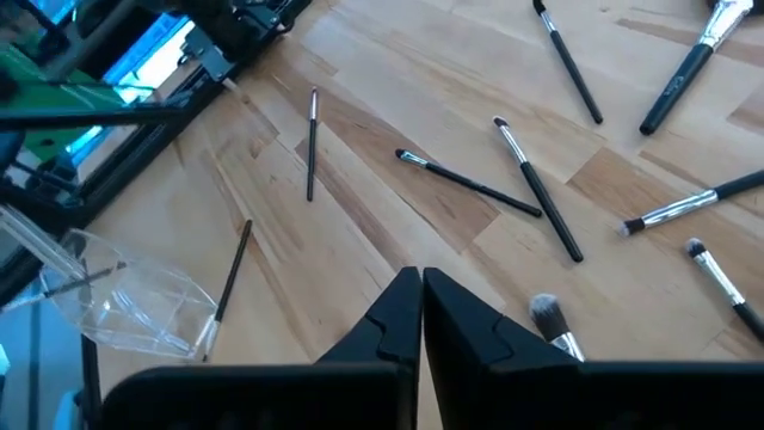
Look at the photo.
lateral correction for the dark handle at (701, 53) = right
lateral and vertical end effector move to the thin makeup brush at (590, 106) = 13.8 centimetres right, then 3.1 centimetres up
